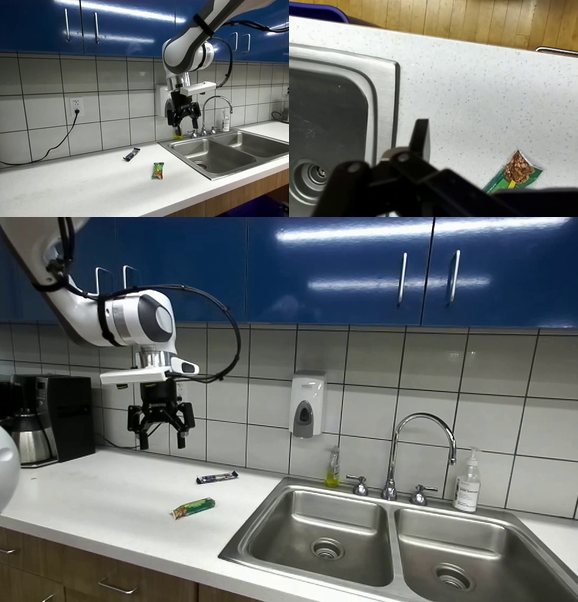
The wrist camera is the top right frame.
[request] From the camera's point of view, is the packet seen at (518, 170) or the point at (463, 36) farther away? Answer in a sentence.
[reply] The point at (463, 36) is deeper.
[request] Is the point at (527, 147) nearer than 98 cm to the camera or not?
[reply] Yes.
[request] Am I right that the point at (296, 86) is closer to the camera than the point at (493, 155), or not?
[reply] No.
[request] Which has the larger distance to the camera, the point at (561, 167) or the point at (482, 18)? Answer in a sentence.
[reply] The point at (482, 18) is more distant.
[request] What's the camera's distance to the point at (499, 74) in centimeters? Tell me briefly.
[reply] Roughly 39.2 cm.
